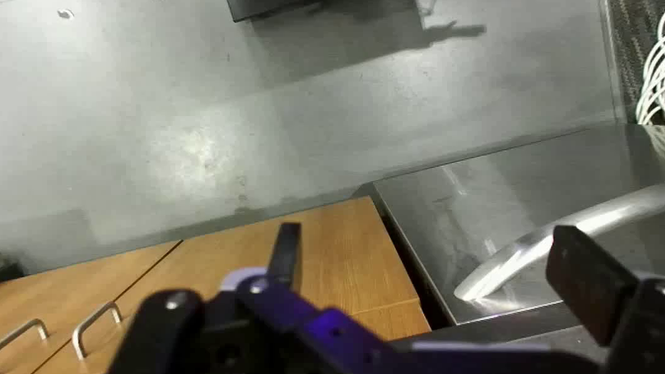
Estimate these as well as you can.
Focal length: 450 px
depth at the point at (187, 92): 1.146 meters
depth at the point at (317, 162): 1.175 meters
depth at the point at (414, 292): 0.494 meters
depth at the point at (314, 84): 1.142 meters
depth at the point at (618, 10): 1.104 meters
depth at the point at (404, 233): 0.642 meters
